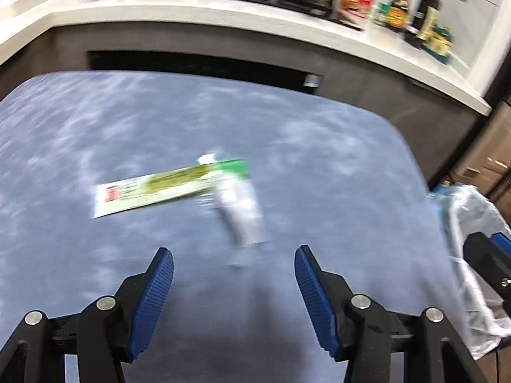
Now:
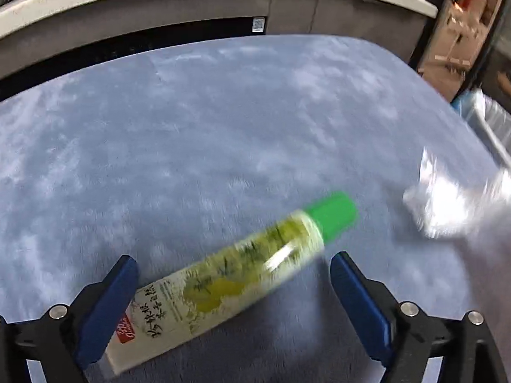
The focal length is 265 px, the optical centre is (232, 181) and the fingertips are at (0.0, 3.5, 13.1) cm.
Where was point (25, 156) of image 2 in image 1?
[103, 111]
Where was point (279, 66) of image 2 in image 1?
[281, 114]
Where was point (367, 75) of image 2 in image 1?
[350, 141]
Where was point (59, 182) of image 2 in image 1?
[117, 132]
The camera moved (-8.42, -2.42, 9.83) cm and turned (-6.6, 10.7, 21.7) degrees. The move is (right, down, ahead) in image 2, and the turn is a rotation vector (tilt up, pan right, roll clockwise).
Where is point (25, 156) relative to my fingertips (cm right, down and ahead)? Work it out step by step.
Match in image 1: (103, 111)
Lens distortion: too large to triangulate
Estimated depth ≈ 15.8 cm
Right of the camera ≈ -16.0 cm
Down from the camera ≈ -2.0 cm
From the fingertips = (right, down, depth) − fingertips = (-16.0, -2.0, 15.8) − (0.0, 3.5, 13.1) = (-16.0, -5.5, 2.7) cm
Between the fingers? no
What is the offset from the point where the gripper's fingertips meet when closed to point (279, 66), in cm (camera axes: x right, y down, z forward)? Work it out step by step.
Match in image 1: (281, 114)
Lens distortion: small
With the camera's turn undone = (281, 114) rotated by (6.6, -10.7, -21.7) degrees = (198, 77)
Parallax in x = 198 − 279 = -81 px
Pixels from centre = 198 − 232 = -34 px
Depth = (focal length × move right − pixels from centre × move ahead) ÷ parallax = (265 × (-8.42) − (-34) × 9.83) ÷ (-81) = (-2231.3 − (-334.22)) ÷ (-81) = -1897.08 ÷ (-81) = 23.4 cm
Right of the camera ≈ 4.5 cm
Down from the camera ≈ -11.1 cm
From the fingertips = (right, down, depth) − fingertips = (4.5, -11.1, 23.4) − (0.0, 3.5, 13.1) = (4.5, -14.6, 10.3) cm
Between the fingers? no
